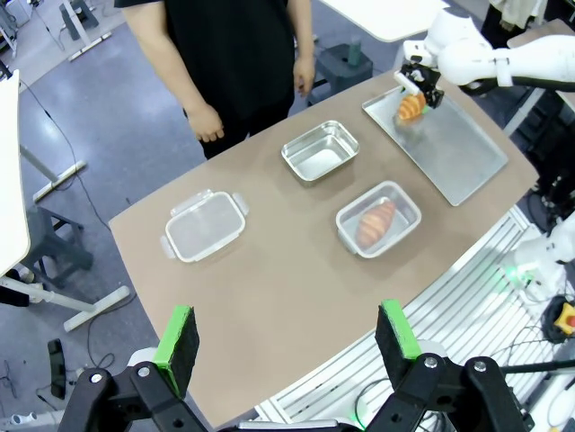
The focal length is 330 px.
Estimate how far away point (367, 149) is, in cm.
87.5
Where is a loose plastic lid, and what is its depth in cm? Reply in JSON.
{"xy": [205, 236], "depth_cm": 78.0}
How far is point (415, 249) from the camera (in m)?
0.765
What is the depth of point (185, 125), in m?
2.013
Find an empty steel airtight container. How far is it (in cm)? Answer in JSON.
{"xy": [321, 151], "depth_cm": 87.7}
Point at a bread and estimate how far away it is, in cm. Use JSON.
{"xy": [409, 108], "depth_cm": 88.7}
